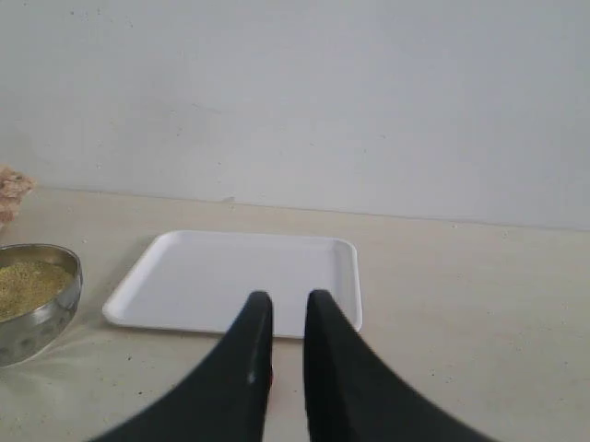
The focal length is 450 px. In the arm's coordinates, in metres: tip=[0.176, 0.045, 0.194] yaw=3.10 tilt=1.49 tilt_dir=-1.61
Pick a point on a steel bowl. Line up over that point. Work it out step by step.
Steel bowl: at (25, 333)
Going straight down, the gripper lands: below the picture
Offset right in the picture ≈ -0.215 m
Offset up in the picture ≈ 0.196 m
Picture right, in the arm's axes = (cos(yaw), sin(yaw)) = (cos(3.10), sin(3.10)) = (-0.999, 0.042)
Picture up, in the arm's axes = (-sin(yaw), cos(yaw)) = (-0.042, -0.999)
Move = offset right × picture right + offset up × picture up = -0.215 × (-0.999, 0.042) + 0.196 × (-0.042, -0.999) = (0.207, -0.205) m
Target = tip + move = (0.176, 0.045) + (0.207, -0.205) = (0.383, -0.160) m
Length of the move = √(0.207² + (-0.205)²) = 0.291 m
Lined up already (within 0.02 m)? 0.291 ≥ 0.02, so no
